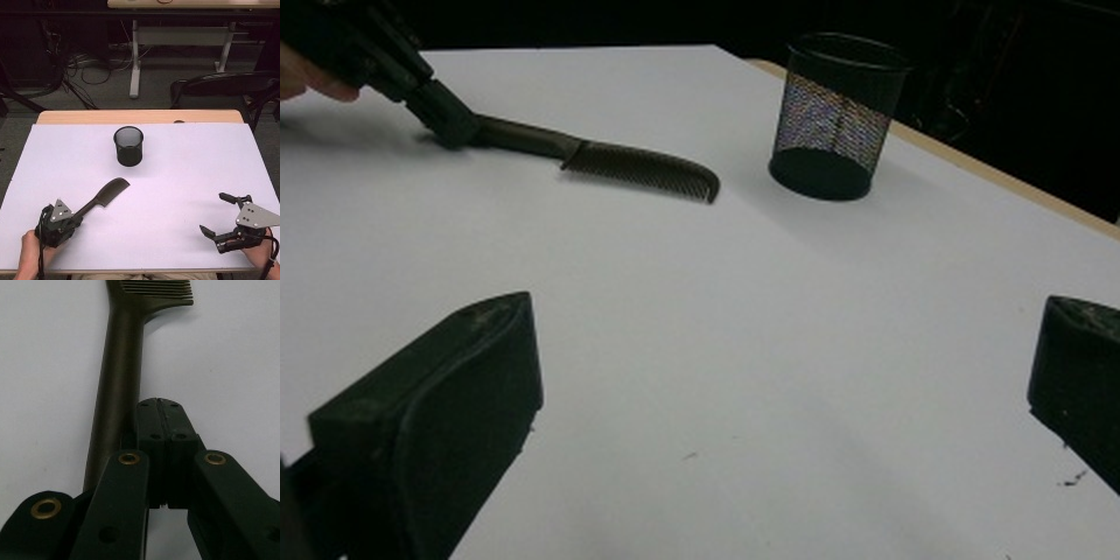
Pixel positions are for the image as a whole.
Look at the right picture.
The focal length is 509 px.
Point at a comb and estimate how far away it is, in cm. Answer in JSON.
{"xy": [638, 171], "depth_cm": 35.8}
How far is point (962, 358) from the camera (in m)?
0.255
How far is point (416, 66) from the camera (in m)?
0.328
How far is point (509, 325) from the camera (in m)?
0.073
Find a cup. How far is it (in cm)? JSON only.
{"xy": [836, 117], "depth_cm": 34.1}
